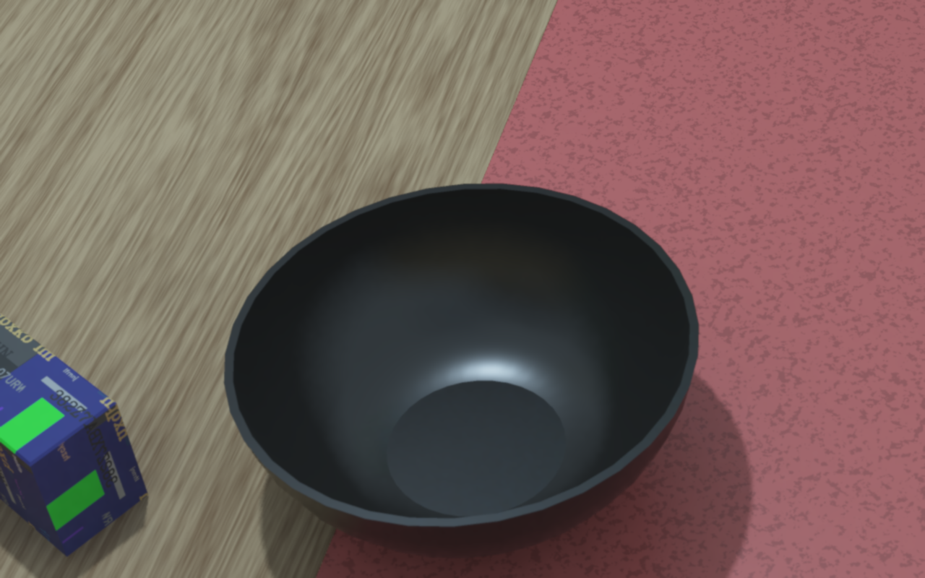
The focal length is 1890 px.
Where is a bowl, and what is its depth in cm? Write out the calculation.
Location: (463, 367)
Edges: (224, 371), (693, 371)
Size in the image = 693 − 224 = 469 px
Actual size ≈ 15.2 cm
Distance = focal length × actual size / size in the image = 1890 × 15.2 / 469 = 61.3 cm
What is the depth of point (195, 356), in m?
0.703
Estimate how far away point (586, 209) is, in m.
0.655
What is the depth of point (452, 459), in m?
0.647
